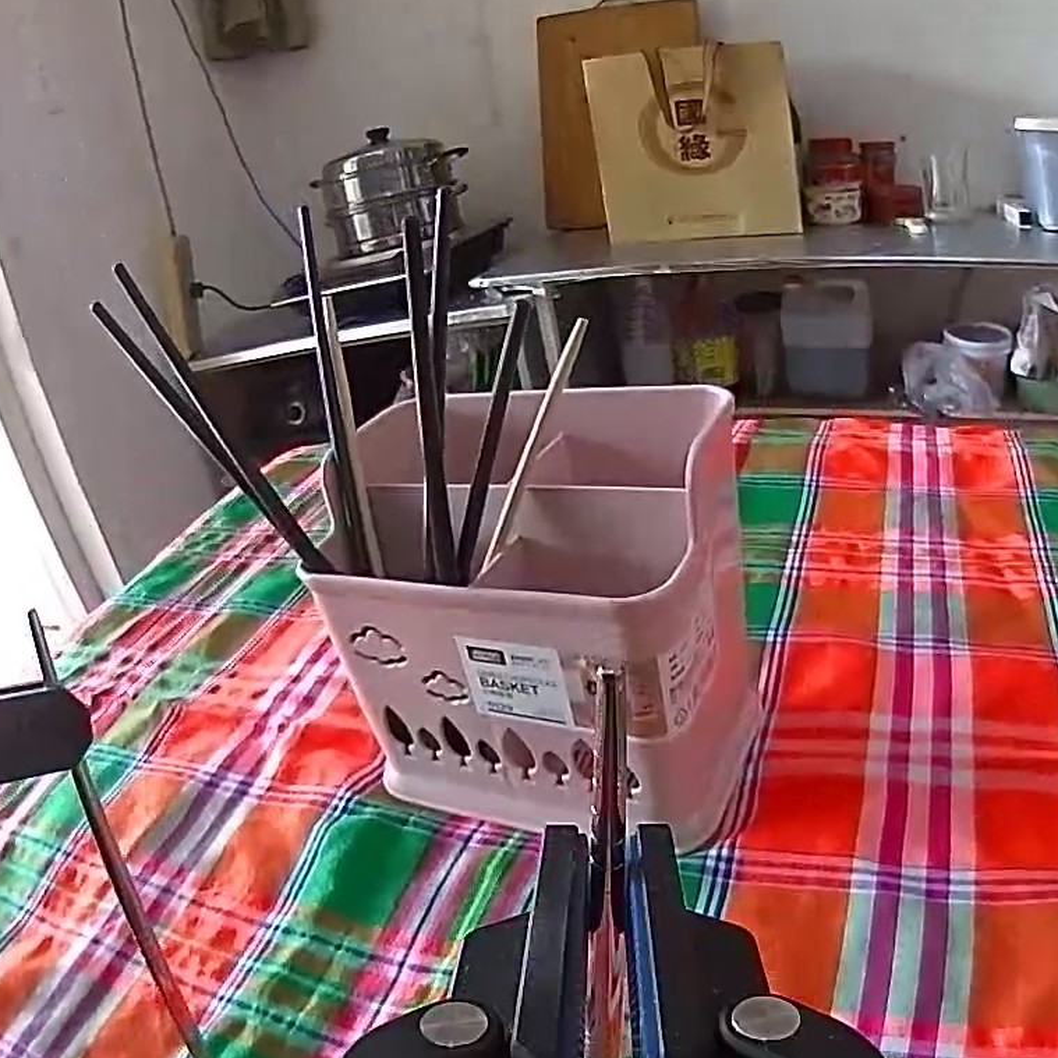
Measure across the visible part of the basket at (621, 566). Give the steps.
Physical span: about 15.4 cm
Edge pixels: (332, 639), (743, 611)
Span in pixels = sqrt((743 - 332)^2 + (639 - 611)^2) = 412 px
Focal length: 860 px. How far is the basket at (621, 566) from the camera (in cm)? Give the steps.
Distance from the camera = focal length * physical span / span in pixels = 860 * 15.4 / 412 = 32.1 cm
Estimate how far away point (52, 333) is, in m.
1.175
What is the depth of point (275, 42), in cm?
138.5
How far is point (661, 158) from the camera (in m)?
1.196
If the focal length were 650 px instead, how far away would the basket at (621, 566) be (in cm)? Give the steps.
Distance from the camera = focal length * physical span / span in pixels = 650 * 15.4 / 412 = 24.3 cm
